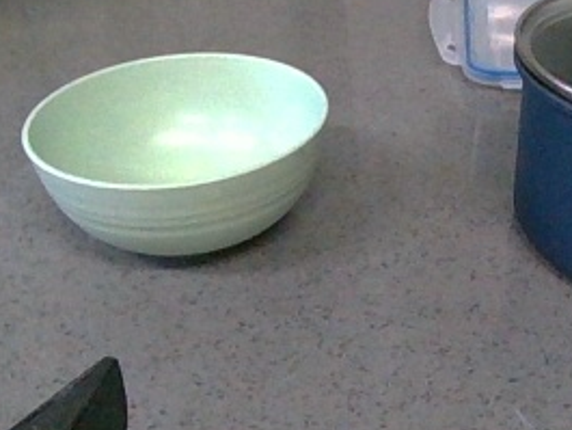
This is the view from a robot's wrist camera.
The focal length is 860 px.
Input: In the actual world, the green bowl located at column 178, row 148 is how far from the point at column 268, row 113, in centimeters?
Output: Around 5.0 centimetres.
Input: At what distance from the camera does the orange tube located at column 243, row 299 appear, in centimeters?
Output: This image doesn't seem to have an orange tube in it.
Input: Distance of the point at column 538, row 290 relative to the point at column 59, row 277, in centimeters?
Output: Around 20.9 centimetres.
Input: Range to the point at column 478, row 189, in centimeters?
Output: Around 43.2 centimetres.
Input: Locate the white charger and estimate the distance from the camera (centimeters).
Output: I don't see any white charger in this image.
